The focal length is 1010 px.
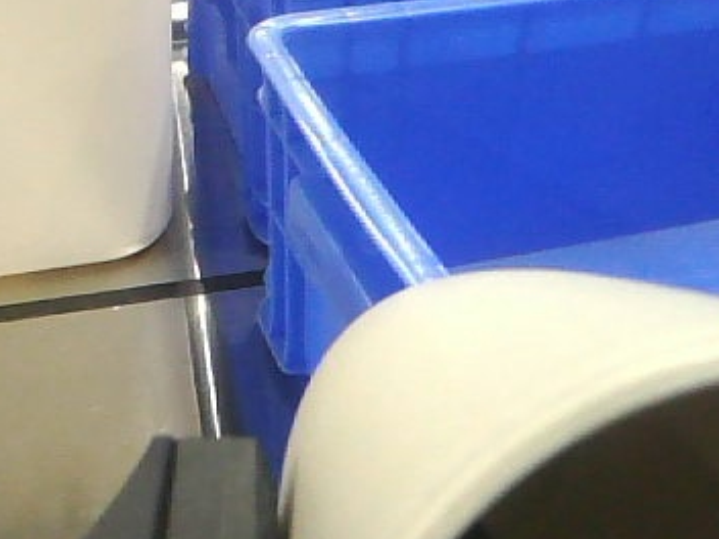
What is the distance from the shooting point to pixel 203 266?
58.4 cm

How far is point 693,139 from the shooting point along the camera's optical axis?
0.573 meters

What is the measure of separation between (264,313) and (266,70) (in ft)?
0.523

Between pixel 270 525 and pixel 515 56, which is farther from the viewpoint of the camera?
pixel 515 56

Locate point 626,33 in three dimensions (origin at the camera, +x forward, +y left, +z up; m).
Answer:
(0.517, -0.133, 0.119)

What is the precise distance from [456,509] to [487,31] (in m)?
0.433

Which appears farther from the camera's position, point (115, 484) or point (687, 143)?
point (687, 143)

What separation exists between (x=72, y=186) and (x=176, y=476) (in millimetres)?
452

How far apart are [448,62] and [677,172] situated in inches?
6.77

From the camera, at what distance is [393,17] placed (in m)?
0.465

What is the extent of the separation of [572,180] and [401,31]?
14.4 cm

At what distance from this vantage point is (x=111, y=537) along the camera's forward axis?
0.308 ft

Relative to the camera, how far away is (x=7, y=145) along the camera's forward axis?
50.4 centimetres

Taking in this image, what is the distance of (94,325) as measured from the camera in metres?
0.534

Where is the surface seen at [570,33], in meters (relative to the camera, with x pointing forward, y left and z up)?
(0.505, -0.104, 0.116)

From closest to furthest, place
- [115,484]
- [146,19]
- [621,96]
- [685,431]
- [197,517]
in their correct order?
[197,517], [685,431], [115,484], [146,19], [621,96]

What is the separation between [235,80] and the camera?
1.987ft

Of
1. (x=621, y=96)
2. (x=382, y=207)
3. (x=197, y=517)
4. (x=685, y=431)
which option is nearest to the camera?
(x=197, y=517)

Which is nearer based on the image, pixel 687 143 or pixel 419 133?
pixel 419 133

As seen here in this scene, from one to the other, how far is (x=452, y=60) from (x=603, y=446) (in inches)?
14.13

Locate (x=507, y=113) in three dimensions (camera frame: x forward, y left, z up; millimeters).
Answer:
(517, -75, 79)

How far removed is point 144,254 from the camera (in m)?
0.592

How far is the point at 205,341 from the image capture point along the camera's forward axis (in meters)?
0.525
